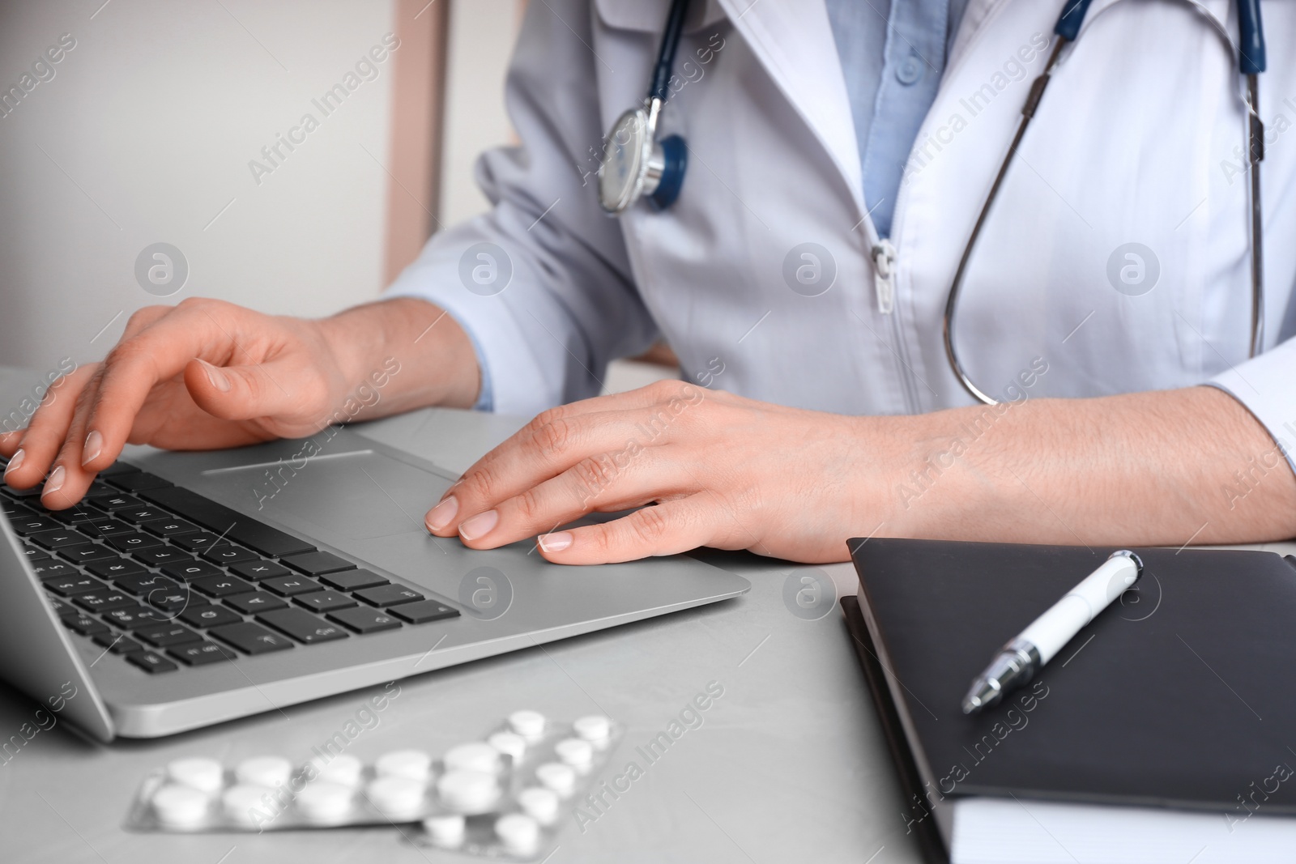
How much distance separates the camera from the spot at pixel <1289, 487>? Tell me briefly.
Roughly 824 mm from the viewpoint.
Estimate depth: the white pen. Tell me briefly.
Maybe 622 mm.
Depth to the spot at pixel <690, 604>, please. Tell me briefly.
The camera is 720 mm from the spot at pixel <690, 604>.
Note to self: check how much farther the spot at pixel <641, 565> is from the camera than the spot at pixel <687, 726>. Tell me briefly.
I'd say 137 mm.
